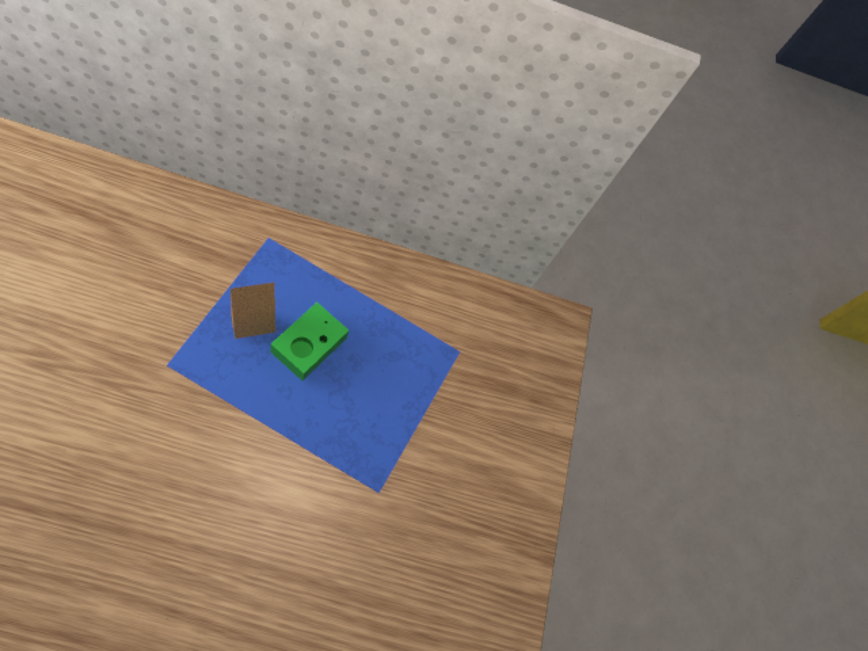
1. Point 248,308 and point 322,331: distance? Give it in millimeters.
~110 mm
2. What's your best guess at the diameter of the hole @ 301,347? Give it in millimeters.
~32 mm
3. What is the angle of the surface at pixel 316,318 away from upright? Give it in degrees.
~90 degrees
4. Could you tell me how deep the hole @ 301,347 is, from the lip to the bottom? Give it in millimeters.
~15 mm
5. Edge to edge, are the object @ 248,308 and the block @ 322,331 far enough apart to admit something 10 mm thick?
yep
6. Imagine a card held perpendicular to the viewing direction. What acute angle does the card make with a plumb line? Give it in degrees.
~63 degrees
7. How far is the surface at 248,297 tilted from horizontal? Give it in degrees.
~76 degrees
